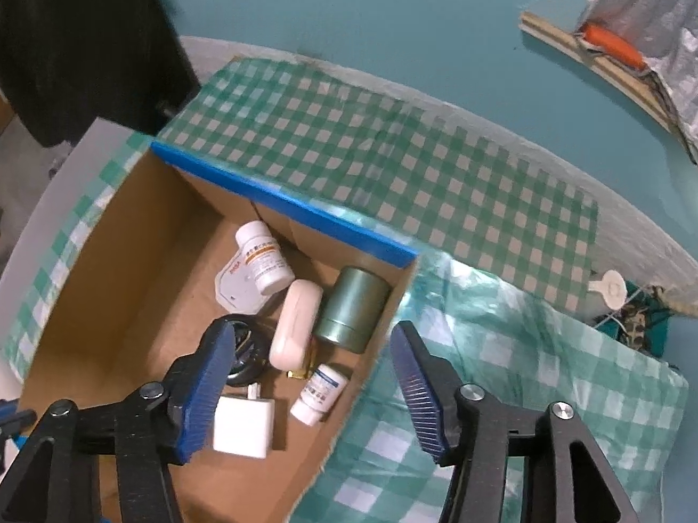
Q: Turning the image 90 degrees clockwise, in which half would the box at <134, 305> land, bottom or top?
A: top
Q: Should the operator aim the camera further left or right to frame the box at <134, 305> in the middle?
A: left
